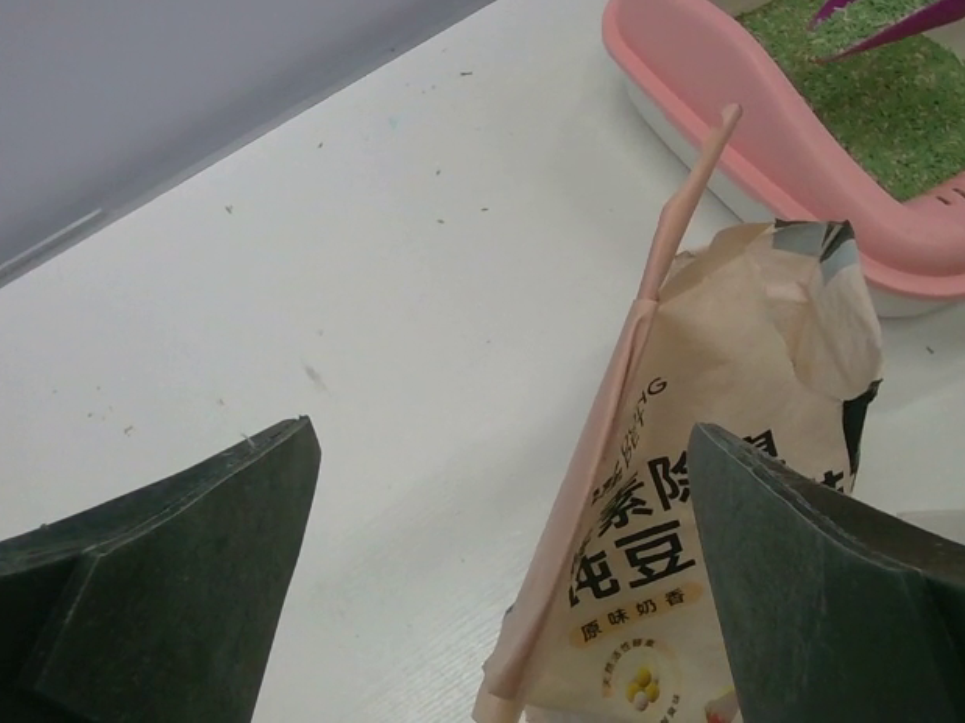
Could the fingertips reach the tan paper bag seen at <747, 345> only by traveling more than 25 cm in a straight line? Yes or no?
no

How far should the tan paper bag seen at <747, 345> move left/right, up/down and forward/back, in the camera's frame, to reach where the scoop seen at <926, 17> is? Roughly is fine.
right by 18 cm, up by 21 cm, forward by 20 cm

